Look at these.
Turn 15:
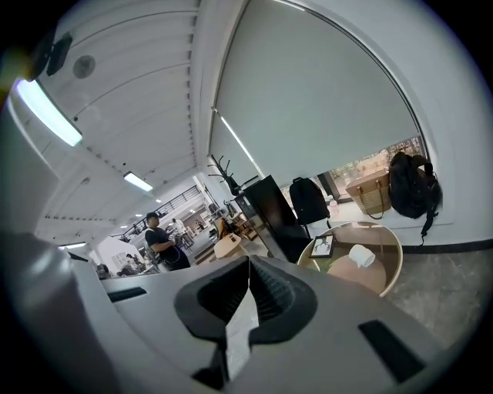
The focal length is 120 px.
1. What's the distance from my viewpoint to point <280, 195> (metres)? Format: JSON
{"value_m": 1.34}
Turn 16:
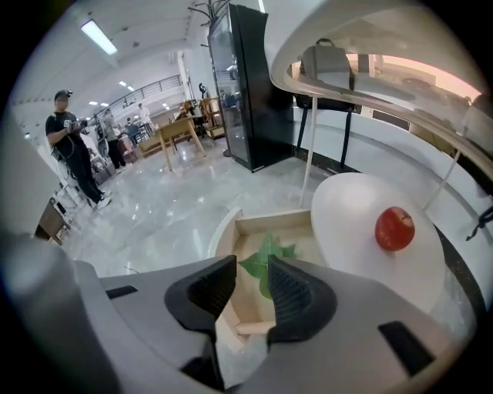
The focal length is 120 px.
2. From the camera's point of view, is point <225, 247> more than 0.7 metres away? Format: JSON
{"value": false}
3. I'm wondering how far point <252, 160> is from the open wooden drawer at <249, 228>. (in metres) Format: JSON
{"value_m": 0.57}
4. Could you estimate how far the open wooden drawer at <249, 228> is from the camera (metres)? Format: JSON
{"value_m": 0.32}
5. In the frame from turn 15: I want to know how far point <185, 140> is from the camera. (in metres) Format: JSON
{"value_m": 2.68}
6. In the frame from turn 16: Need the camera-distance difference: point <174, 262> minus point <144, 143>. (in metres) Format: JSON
{"value_m": -0.52}
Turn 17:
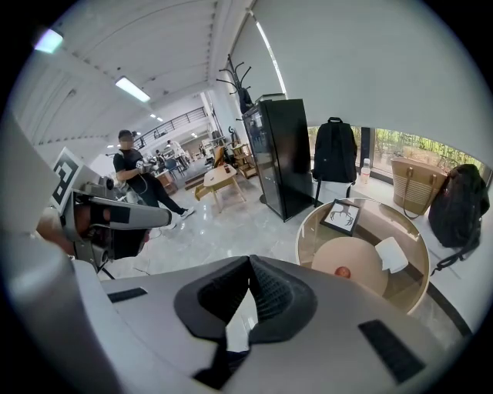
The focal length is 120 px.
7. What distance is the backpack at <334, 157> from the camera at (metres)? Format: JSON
{"value_m": 0.76}
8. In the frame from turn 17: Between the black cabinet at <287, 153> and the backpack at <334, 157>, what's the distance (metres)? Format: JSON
{"value_m": 0.38}
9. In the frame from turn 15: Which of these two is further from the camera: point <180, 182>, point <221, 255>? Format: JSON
{"value": "point <180, 182>"}
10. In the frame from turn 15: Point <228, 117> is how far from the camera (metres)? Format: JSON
{"value_m": 1.67}
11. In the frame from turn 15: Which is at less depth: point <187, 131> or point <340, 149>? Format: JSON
{"value": "point <340, 149>"}
